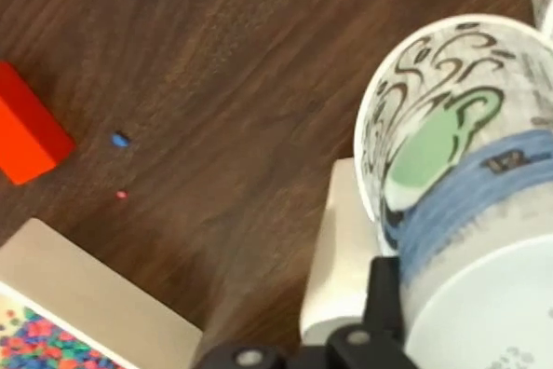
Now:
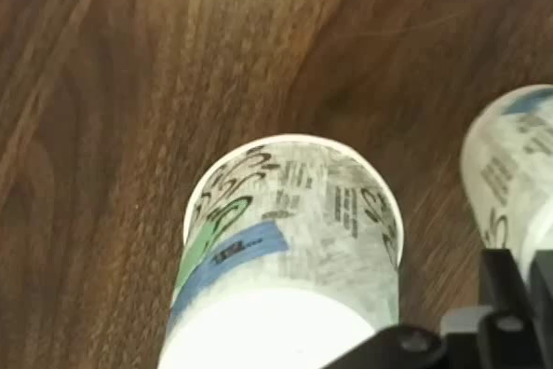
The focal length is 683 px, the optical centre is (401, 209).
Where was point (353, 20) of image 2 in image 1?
out of view
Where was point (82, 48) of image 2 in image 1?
out of view
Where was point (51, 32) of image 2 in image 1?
out of view
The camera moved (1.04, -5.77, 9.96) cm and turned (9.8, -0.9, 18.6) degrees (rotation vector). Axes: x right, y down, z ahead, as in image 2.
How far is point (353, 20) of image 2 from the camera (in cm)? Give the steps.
Same point in image 1: out of view, so can't triangulate
Estimated depth ~ 25.7 cm
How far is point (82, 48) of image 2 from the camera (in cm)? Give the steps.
Same point in image 1: out of view, so can't triangulate
Estimated depth ~ 24.9 cm
